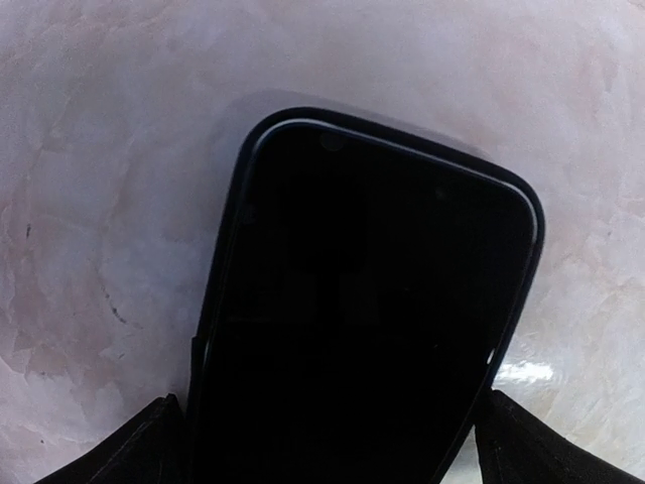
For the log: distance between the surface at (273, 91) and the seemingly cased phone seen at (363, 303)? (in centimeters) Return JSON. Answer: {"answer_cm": 5.7}
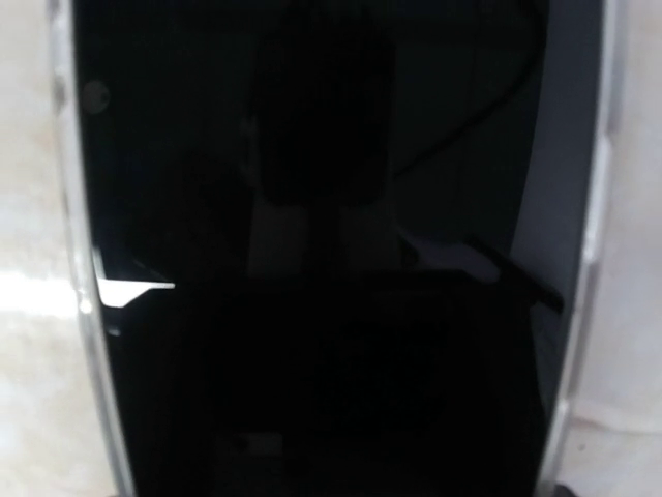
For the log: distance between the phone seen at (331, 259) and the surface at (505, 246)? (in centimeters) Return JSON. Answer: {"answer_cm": 2.6}
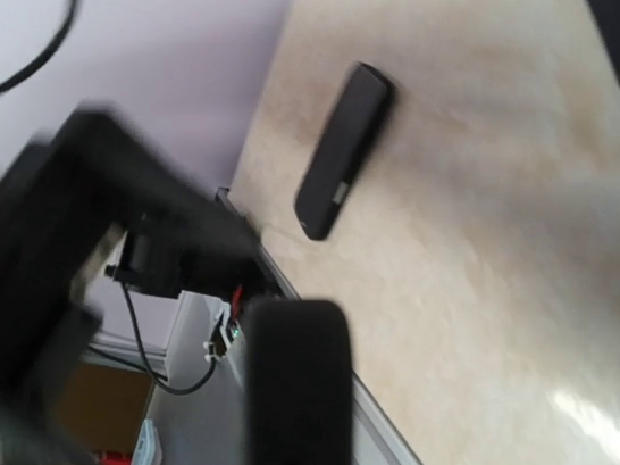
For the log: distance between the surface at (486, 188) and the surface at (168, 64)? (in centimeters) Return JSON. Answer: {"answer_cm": 55.2}
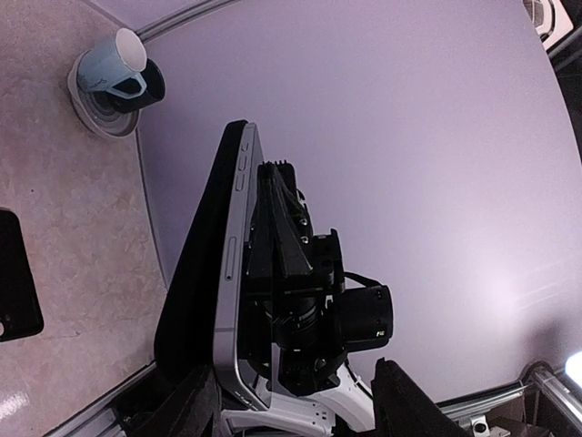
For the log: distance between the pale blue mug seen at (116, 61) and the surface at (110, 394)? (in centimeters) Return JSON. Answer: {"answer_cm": 49.4}
